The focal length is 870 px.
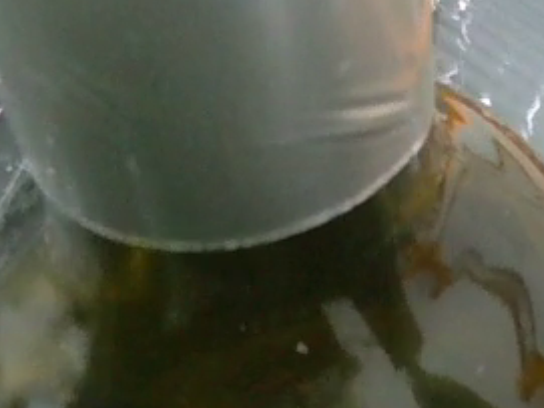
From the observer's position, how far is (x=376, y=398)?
0.246ft

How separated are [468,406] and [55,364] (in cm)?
3.8

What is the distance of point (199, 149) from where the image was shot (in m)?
0.06

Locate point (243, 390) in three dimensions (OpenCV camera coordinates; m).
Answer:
(-0.002, 0.016, 0.074)

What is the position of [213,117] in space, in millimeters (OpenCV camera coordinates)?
(-4, -6, 63)

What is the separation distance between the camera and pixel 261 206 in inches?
2.65

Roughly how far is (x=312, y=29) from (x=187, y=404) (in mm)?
34

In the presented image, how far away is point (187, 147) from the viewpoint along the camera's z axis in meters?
0.06

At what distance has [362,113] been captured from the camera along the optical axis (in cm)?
6.7

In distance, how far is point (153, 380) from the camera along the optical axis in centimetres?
7.6

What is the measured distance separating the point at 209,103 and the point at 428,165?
24mm

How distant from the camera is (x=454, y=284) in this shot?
0.08 meters

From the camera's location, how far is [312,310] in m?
0.07

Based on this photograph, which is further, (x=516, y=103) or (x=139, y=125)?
(x=516, y=103)

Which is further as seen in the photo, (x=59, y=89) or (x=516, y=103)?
(x=516, y=103)

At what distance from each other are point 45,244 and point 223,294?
19 millimetres

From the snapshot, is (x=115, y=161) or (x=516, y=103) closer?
(x=115, y=161)

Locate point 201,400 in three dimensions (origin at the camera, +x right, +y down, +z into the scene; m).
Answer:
(-0.006, 0.017, 0.075)

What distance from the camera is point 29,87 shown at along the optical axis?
64 mm

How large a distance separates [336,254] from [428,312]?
1.1 centimetres
